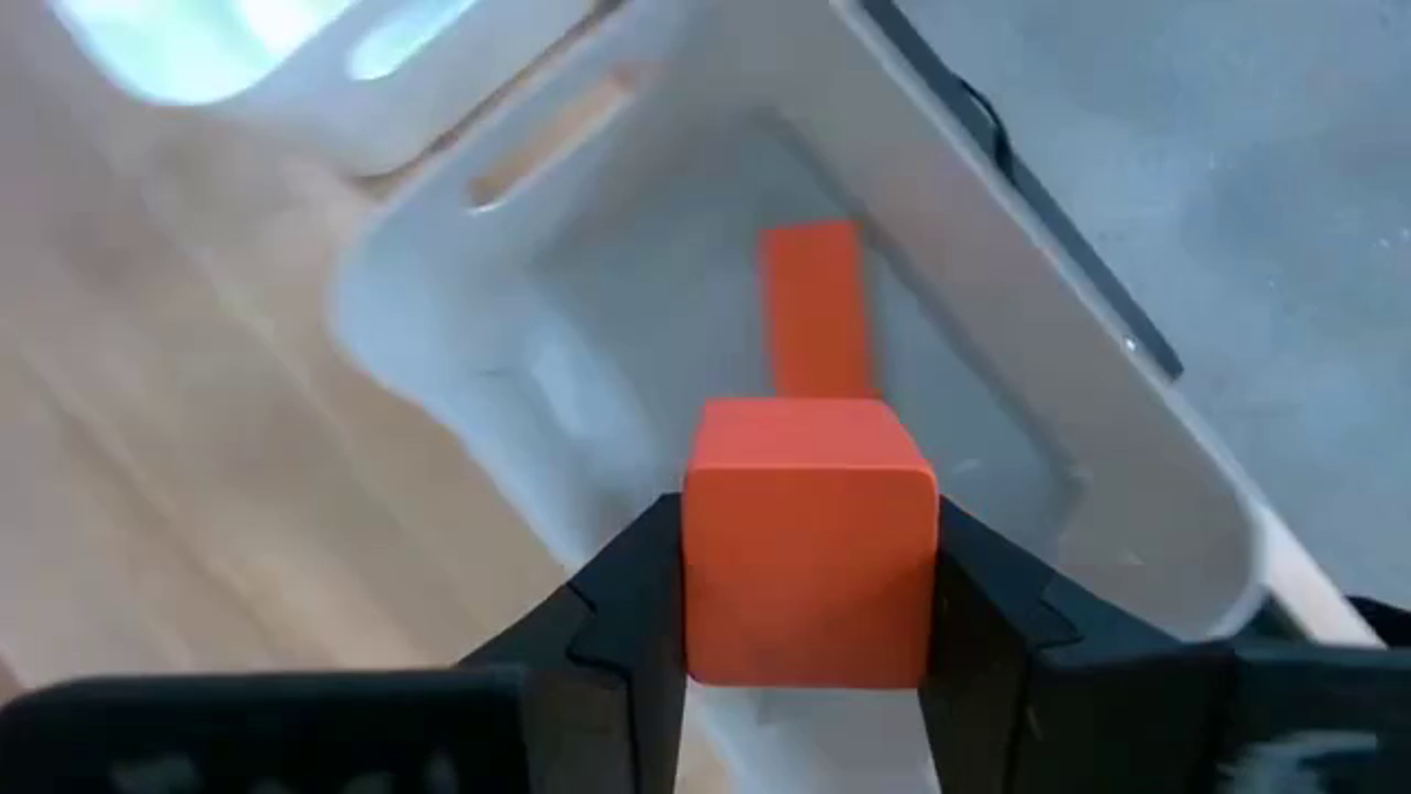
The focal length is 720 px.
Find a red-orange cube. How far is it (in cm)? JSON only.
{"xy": [810, 532], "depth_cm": 8.5}
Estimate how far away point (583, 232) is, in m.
0.234
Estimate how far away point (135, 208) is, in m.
0.243
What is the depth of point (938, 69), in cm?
23.1
